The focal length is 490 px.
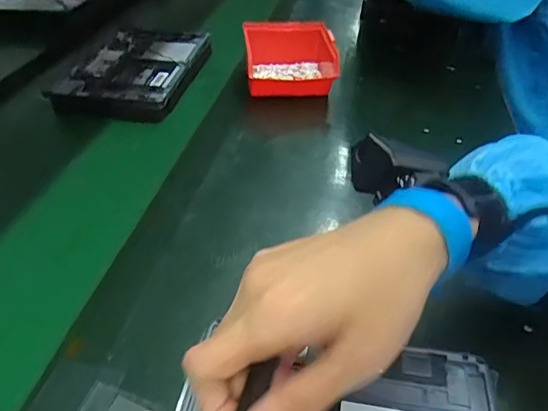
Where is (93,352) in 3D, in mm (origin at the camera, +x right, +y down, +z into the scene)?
(-130, 106, 351)

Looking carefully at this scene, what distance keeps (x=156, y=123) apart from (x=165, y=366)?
1.299ft

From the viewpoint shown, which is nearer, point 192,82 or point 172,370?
point 172,370

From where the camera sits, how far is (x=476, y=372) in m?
0.281

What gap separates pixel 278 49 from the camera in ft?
2.504

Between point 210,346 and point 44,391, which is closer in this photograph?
point 210,346

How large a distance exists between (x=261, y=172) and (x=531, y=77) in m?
0.608

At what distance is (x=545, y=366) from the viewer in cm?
37.4

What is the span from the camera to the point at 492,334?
0.380 meters

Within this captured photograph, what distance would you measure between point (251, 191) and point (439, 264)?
0.303m

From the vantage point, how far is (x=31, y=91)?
681 millimetres

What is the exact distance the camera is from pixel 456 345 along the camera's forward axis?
15.31 inches

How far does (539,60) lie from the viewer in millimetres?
837

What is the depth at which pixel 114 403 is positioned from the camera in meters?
0.319

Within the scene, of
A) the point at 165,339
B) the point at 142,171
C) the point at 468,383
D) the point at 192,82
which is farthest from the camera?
the point at 192,82

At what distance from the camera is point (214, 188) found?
51.8 cm

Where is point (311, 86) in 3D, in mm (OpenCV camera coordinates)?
(52, -164, 673)

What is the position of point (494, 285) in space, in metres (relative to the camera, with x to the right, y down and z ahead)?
(0.141, 0.051, 0.312)

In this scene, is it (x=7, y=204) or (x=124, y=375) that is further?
(x=7, y=204)

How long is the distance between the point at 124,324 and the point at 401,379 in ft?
0.693

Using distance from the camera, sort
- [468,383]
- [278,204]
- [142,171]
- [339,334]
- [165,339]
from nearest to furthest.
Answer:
[339,334], [468,383], [165,339], [278,204], [142,171]

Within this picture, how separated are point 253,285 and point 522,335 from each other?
25.7 centimetres

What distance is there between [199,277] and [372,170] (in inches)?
7.42
